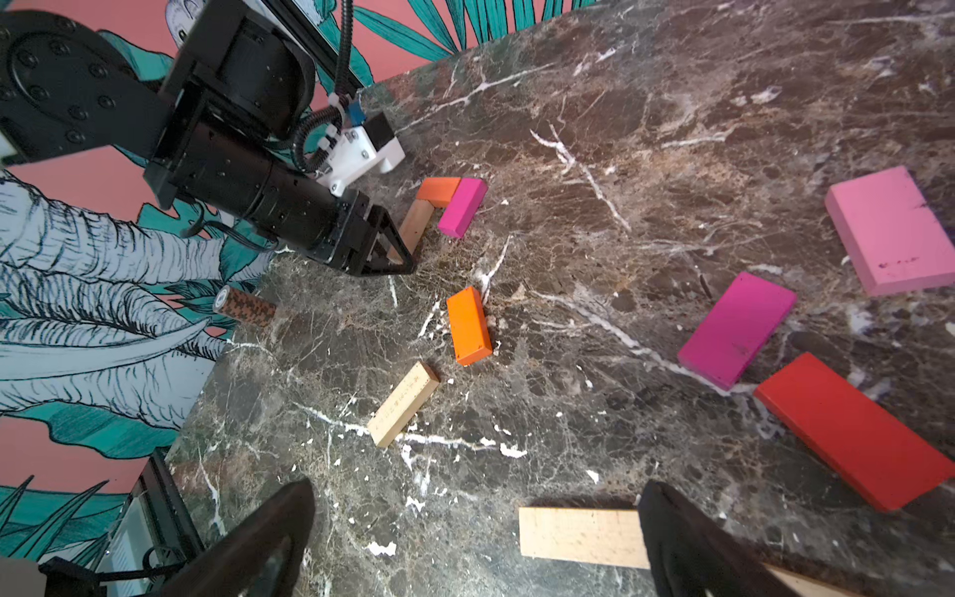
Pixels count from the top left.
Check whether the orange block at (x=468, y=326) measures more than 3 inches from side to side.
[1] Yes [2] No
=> [2]
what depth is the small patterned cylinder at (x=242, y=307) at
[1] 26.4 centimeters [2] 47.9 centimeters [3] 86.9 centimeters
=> [2]
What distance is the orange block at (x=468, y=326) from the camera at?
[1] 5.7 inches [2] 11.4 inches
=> [2]
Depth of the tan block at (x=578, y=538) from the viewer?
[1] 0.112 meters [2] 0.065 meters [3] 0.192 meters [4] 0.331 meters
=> [3]
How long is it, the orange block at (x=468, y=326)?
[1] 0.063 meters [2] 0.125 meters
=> [1]
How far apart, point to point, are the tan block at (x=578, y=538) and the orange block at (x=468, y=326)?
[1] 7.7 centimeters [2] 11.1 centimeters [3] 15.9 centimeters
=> [3]
